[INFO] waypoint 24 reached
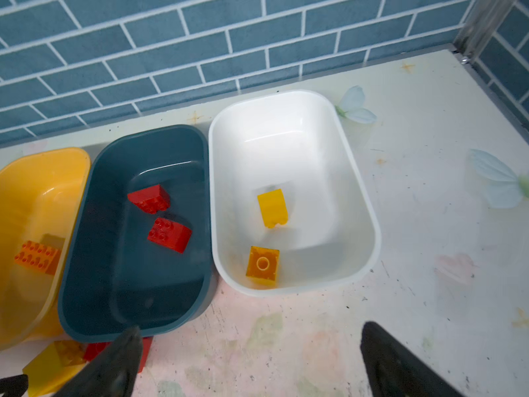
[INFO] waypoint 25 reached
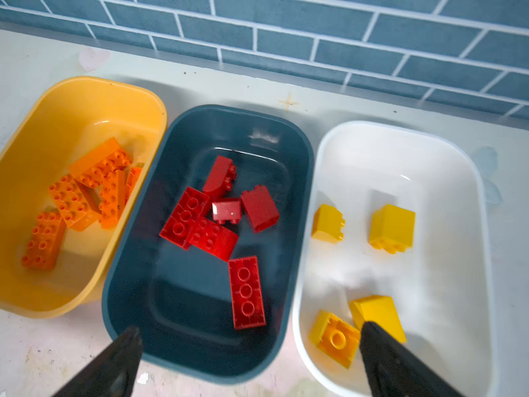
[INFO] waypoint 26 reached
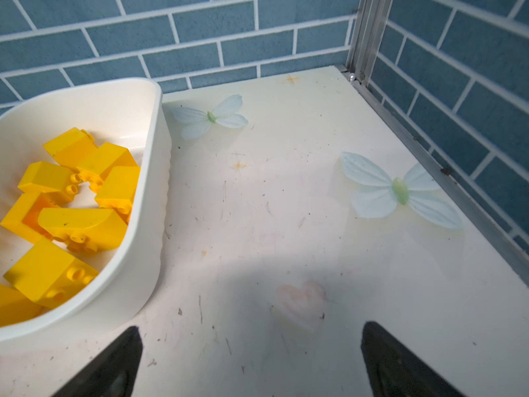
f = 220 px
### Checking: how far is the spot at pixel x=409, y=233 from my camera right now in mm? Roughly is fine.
It's about 197 millimeters away.

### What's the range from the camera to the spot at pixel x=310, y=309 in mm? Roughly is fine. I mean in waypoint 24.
Depth: 253 millimeters.

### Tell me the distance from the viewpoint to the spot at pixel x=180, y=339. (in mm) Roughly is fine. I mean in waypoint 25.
Depth: 217 millimeters.

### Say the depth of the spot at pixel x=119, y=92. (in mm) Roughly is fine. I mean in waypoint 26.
I'd estimate 249 millimeters.

